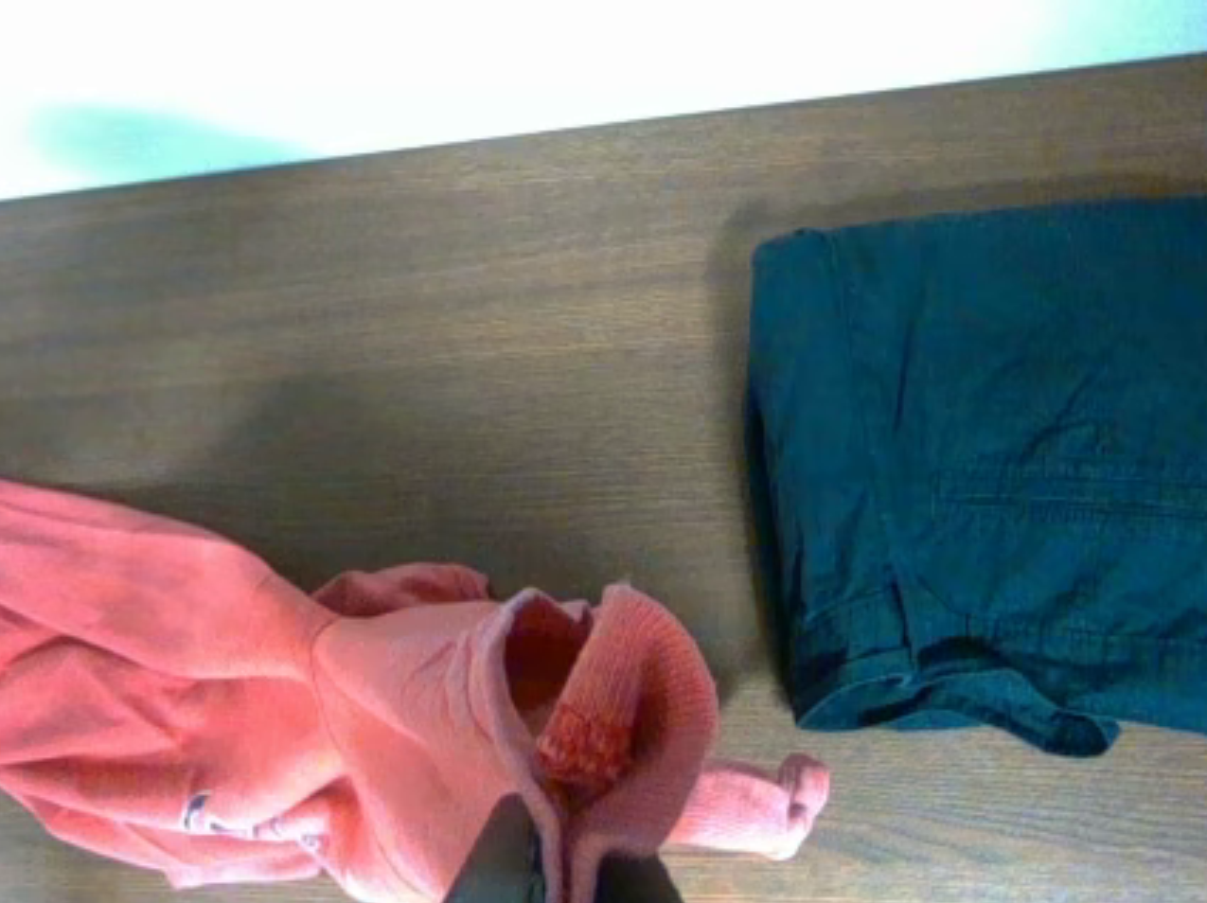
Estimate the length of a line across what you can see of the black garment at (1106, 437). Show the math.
True span ~ 24.8 cm
Edge pixels: (1081, 206), (1138, 720)
Apparent span = sqrt((1138 - 1081)**2 + (720 - 206)**2) = 517 px
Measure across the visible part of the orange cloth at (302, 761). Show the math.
True span ~ 15.4 cm
Edge pixels: (283, 879), (334, 579)
Apparent span = sqrt((334 - 283)**2 + (879 - 579)**2) = 304 px
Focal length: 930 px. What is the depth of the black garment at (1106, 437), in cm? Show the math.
Depth = focal length * true span / apparent span = 930 * 24.8 / 517 = 44.6 cm
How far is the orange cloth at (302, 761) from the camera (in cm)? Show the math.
Depth = focal length * true span / apparent span = 930 * 15.4 / 304 = 47.1 cm
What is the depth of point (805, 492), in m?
0.42
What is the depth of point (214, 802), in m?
0.45
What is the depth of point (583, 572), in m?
0.50
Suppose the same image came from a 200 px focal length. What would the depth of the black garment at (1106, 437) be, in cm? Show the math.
Depth = focal length * true span / apparent span = 200 * 24.8 / 517 = 9.6 cm
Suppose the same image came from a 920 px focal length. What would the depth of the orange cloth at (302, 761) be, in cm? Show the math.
Depth = focal length * true span / apparent span = 920 * 15.4 / 304 = 46.6 cm
